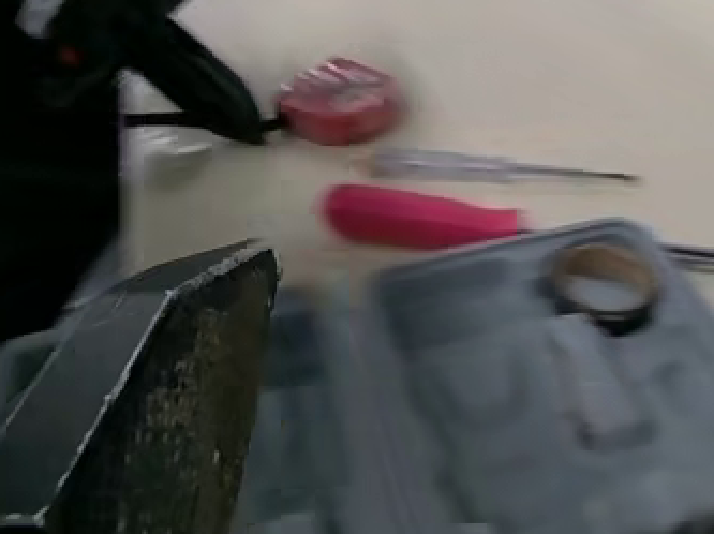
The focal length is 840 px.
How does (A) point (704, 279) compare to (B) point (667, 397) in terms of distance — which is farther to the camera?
(A) point (704, 279)

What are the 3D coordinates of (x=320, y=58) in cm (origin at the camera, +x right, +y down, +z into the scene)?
(-2.2, -12.6, 51.1)

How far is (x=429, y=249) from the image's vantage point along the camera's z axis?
0.355 m

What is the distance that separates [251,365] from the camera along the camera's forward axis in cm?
9.5

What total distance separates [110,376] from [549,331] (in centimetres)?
24.9

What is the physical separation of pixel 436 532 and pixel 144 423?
0.186 metres

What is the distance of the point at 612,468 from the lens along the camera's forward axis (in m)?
0.256

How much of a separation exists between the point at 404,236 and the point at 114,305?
0.940 feet

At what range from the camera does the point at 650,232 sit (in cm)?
32.6

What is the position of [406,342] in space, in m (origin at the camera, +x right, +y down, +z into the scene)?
(0.018, 0.027, 0.308)

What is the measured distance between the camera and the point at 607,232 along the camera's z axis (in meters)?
0.328

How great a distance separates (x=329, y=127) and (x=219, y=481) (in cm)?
35.6

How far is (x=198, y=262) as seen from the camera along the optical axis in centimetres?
8.9

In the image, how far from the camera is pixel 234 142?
445mm

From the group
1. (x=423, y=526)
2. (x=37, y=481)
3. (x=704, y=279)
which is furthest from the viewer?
(x=704, y=279)

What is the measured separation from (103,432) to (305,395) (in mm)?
234

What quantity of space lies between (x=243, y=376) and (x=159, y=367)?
2.2cm

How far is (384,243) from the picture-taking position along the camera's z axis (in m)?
0.364

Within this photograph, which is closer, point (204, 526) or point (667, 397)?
point (204, 526)

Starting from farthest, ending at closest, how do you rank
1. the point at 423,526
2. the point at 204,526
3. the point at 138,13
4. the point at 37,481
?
the point at 138,13 > the point at 423,526 > the point at 204,526 > the point at 37,481

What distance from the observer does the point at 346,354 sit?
29.8cm

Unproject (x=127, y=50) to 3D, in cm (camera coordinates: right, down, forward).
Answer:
(-10.8, -10.4, 41.5)
